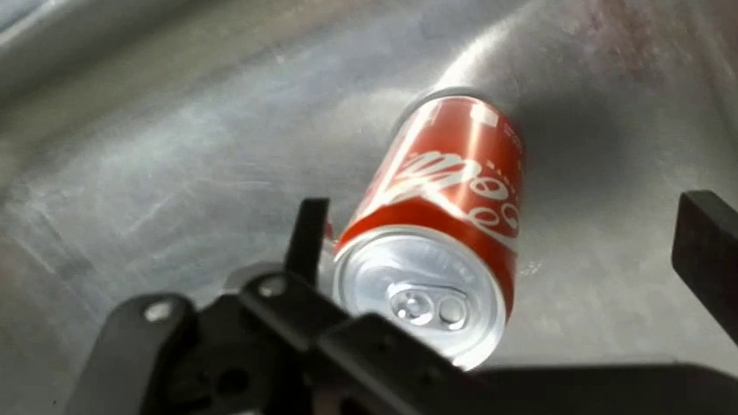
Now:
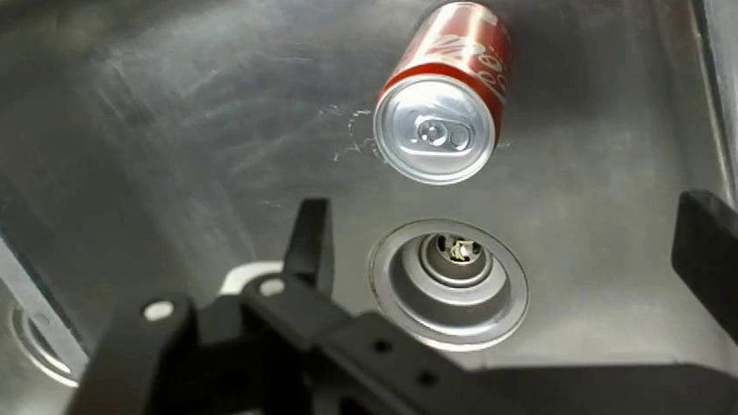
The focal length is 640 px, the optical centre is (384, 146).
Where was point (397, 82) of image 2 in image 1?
[357, 236]
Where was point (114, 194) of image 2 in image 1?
[44, 369]
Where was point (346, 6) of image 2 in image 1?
[303, 114]
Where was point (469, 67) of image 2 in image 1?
[458, 206]
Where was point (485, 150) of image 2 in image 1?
[494, 324]
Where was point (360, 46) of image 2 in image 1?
[327, 160]
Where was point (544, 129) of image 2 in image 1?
[579, 247]
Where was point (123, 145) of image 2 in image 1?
[56, 303]
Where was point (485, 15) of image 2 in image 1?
[481, 113]
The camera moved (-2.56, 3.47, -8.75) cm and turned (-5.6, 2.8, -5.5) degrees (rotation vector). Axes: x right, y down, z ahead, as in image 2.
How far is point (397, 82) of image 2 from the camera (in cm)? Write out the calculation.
In image 1: (357, 236)
Lens distortion: small
With the camera's turn undone = (357, 236) rotated by (5.6, -2.8, 5.5) degrees = (320, 169)
Parallax in y = 169 - 82 = 87 px
Pixels from centre = 169 - 146 = 23 px
Depth = (focal length · move down - pixels from centre · move ahead) / parallax = (640 · 3.47 - 23 · (-8.75)) / 87 = (2220.8 - (-201.25)) / 87 = 2422.05 / 87 = 27.8 cm
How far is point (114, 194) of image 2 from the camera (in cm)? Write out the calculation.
In image 1: (44, 369)
Lens distortion: small
With the camera's turn undone = (44, 369) rotated by (5.6, -2.8, 5.5) degrees = (-5, 272)
Parallax in x = -5 - 114 = -119 px
Pixels from centre = -5 - 384 = -389 px
Depth = (focal length · move right - pixels from centre · move ahead) / parallax = (640 · (-2.56) - (-389) · (-8.75)) / (-119) = (-1638.4 - 3403.75) / (-119) = -5042.15 / (-119) = 42.4 cm
